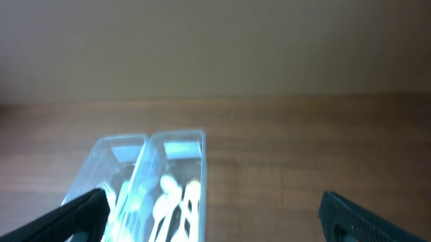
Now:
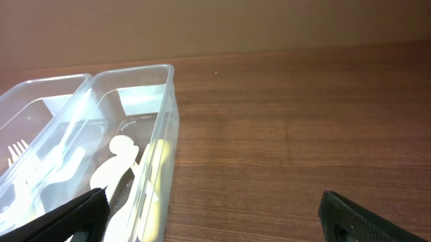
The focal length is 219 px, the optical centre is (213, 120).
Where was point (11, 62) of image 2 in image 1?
[65, 97]
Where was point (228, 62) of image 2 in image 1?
[240, 107]
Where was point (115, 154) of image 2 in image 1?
[167, 193]
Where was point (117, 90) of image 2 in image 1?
[163, 143]
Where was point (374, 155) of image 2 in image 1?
hidden
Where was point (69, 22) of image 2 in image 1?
[115, 72]
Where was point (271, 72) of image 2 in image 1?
[274, 120]
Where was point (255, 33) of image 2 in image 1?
[262, 84]
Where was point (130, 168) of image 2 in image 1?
[178, 204]
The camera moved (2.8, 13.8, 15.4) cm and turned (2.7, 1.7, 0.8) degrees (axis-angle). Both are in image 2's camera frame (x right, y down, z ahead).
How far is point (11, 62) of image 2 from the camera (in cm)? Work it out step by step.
In image 1: (65, 97)
Lens distortion: small
Without the rotation = (65, 97) rotated by (-2.7, -1.7, -0.8) degrees = (56, 109)
Shift in y = 109 - 62 = 47 px
Pixels from centre = 109 - 120 = -11 px
Depth = (focal length * move down - pixels from centre * move ahead) / shift = (219 * 13.8 - (-11) * 15.4) / 47 = (3022.2 - (-169.4)) / 47 = 3191.6 / 47 = 67.9 cm
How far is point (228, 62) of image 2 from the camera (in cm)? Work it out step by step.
In image 1: (240, 107)
Lens distortion: small
Without the rotation = (240, 107) rotated by (-2.7, -1.7, -0.8) degrees = (233, 117)
Shift in y = 117 - 62 = 55 px
Pixels from centre = 117 - 120 = -3 px
Depth = (focal length * move down - pixels from centre * move ahead) / shift = (219 * 13.8 - (-3) * 15.4) / 55 = (3022.2 - (-46.2)) / 55 = 3068.4 / 55 = 55.8 cm
